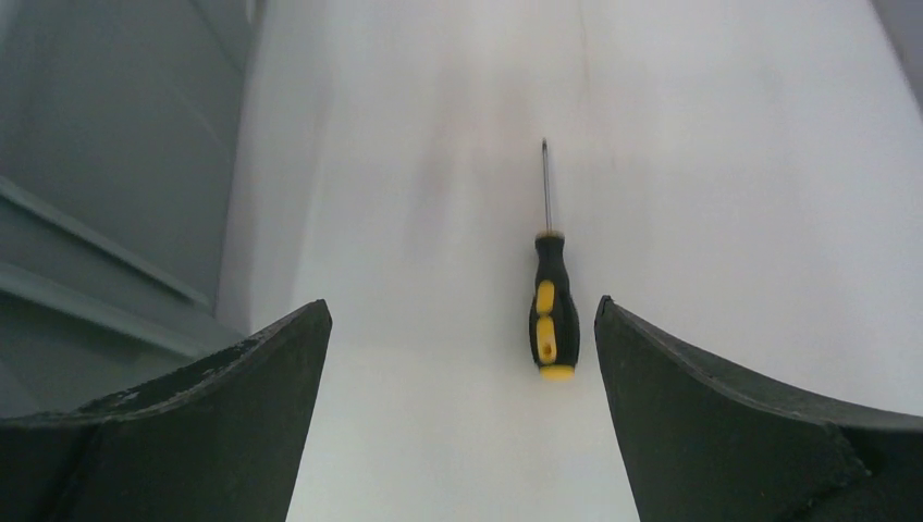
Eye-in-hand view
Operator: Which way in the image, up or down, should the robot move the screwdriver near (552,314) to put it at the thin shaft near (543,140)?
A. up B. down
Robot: A
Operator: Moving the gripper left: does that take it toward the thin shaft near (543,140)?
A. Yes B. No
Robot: B
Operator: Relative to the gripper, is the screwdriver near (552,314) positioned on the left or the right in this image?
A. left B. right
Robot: B
